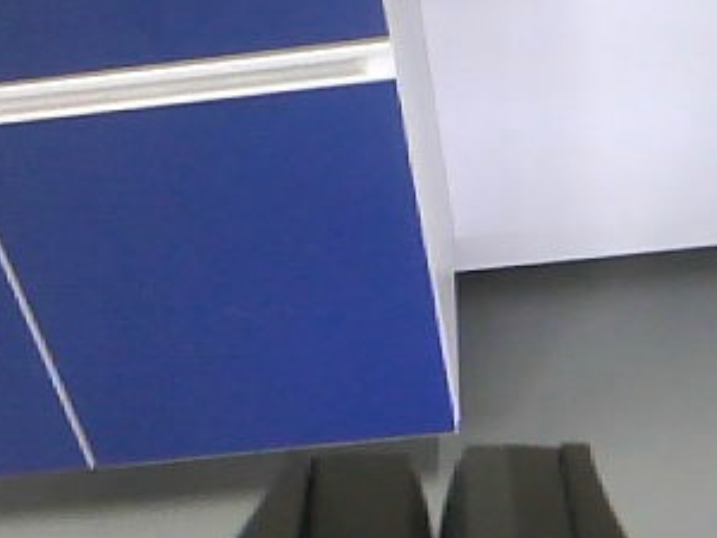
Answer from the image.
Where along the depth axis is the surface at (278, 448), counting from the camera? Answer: 127 cm.
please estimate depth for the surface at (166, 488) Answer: 138 cm.
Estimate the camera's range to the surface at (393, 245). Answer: 109 cm.
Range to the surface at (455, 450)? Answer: 133 cm.
